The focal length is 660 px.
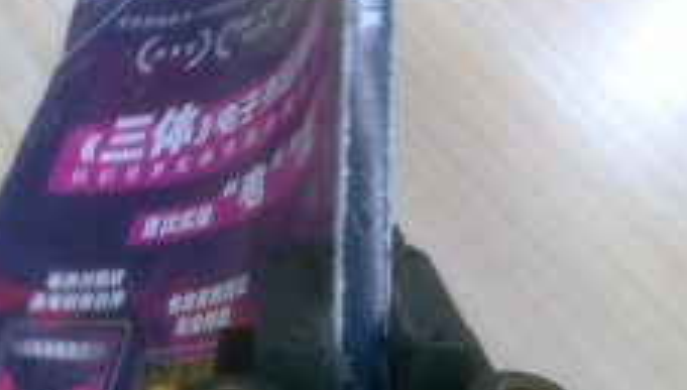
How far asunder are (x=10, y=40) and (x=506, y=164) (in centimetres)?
19.0

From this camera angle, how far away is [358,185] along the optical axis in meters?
0.088

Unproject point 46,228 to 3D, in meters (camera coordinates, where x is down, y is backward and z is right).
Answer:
(0.010, -0.201, -0.095)

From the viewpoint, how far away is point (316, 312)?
8.3 centimetres

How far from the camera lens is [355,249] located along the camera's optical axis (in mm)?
86

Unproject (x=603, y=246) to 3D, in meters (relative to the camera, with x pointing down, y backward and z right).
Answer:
(0.019, -0.251, 0.095)

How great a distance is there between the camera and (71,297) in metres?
0.187

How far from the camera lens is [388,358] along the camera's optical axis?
0.267 ft

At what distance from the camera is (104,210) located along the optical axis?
7.91 inches

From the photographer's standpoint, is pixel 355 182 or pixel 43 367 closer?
pixel 355 182

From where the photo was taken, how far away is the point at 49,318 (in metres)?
0.184

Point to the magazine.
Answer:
(195,219)

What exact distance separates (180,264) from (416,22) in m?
0.150

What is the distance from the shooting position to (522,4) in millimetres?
293

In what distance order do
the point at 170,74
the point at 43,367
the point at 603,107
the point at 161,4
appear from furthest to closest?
1. the point at 603,107
2. the point at 161,4
3. the point at 170,74
4. the point at 43,367

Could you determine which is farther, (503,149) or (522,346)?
(503,149)

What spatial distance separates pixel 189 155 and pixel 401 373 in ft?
0.462

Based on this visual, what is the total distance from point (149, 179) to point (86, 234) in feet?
0.085
